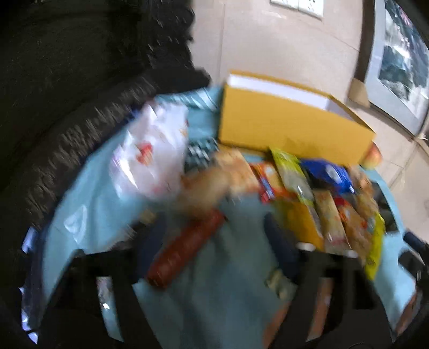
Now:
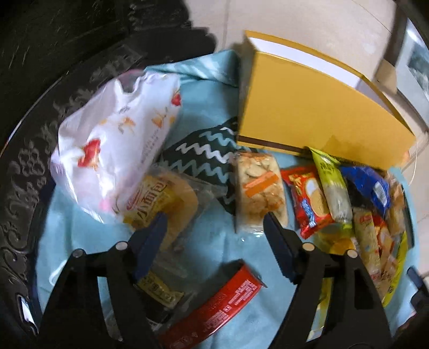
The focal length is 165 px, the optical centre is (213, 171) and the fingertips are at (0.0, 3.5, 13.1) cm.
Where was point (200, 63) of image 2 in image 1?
[196, 94]
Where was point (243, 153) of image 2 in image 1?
[222, 152]
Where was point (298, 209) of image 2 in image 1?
[260, 186]
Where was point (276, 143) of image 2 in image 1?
[246, 145]
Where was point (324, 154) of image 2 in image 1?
[283, 152]
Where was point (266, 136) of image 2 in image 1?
[238, 141]
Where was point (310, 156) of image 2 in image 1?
[270, 152]
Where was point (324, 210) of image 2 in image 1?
[280, 186]
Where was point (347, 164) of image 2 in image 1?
[304, 159]
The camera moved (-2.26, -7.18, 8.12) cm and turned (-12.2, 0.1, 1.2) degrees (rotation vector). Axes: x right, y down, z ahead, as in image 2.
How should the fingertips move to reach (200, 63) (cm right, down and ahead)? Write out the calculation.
Same point in image 1: (196, 94)
Lens distortion: too large to triangulate
Depth ≈ 25.9 cm
Right of the camera ≈ -2.5 cm
Down from the camera ≈ -20.0 cm
Offset = (right, down, depth) − fingertips = (-2.5, -20.0, 25.9) − (0.0, 3.5, 13.1) = (-2.5, -23.5, 12.8) cm
Between the fingers? no
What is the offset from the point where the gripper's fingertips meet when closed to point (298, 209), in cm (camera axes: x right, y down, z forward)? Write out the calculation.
Same point in image 1: (260, 186)
Lens distortion: too large to triangulate
Depth ≈ 15.7 cm
Right of the camera ≈ 9.0 cm
Down from the camera ≈ 4.1 cm
Offset = (right, down, depth) − fingertips = (9.0, 4.1, 15.7) − (0.0, 3.5, 13.1) = (9.0, 0.6, 2.6) cm
Between the fingers? no
